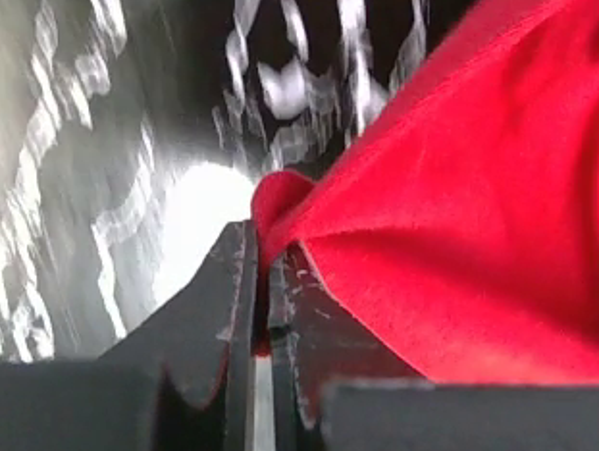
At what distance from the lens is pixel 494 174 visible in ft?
0.858

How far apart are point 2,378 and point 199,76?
0.212 m

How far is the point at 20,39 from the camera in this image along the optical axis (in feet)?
0.728

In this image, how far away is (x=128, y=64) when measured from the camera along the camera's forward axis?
23.3 centimetres

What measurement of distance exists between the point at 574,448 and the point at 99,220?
0.749ft

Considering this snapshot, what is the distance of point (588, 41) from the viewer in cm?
25.7

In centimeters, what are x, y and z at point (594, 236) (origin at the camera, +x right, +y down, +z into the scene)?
(10.9, 0.4, 28.2)

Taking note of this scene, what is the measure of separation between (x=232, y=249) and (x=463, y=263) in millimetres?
148

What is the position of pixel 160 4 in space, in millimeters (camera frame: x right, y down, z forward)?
(-43, -69, 228)

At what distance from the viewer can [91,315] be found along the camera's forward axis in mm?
260

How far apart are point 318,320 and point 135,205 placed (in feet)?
0.530

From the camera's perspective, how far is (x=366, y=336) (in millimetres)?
94

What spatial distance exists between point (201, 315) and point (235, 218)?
16.1 centimetres

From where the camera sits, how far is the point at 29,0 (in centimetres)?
21.9

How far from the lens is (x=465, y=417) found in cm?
3.5

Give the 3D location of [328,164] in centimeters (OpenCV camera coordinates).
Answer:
(1.0, -2.1, 26.1)

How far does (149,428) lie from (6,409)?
0.012 m

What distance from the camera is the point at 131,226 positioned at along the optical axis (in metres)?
0.252
